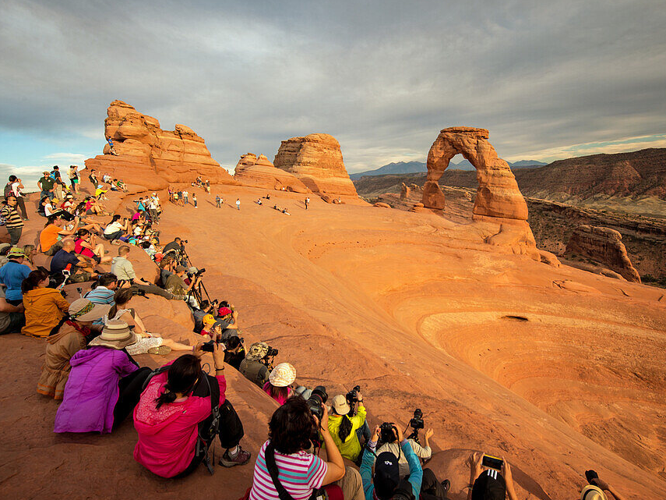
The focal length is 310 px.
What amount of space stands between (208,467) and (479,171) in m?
27.5

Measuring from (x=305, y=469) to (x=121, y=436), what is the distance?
2.27 metres

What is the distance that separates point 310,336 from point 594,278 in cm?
1730

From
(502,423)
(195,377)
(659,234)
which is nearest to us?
(195,377)

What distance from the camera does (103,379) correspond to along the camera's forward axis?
128 inches

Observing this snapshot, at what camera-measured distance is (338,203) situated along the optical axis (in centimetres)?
3656

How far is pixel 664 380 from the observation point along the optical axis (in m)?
11.4

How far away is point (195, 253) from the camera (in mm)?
12917

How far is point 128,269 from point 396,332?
24.8 ft

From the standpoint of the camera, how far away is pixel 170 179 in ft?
101

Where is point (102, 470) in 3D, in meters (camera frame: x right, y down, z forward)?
(-1.92, 1.87, 2.90)

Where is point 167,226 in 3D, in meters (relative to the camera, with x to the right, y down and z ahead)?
(-8.08, -1.20, 16.29)

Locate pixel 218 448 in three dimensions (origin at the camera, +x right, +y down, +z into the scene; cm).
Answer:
(-124, 221, 366)

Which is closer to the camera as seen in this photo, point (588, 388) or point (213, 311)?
point (213, 311)

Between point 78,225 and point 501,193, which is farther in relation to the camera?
point 501,193

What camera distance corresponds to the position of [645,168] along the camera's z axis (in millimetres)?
66372

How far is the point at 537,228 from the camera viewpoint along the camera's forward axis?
4175cm

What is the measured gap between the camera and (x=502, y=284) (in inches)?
633

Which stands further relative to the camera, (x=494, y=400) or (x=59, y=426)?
(x=494, y=400)

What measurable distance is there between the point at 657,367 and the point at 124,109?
44.5m

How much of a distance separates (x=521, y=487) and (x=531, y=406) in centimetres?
486

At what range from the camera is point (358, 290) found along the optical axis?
15.2 m

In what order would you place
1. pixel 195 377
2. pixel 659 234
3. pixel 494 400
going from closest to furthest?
pixel 195 377
pixel 494 400
pixel 659 234
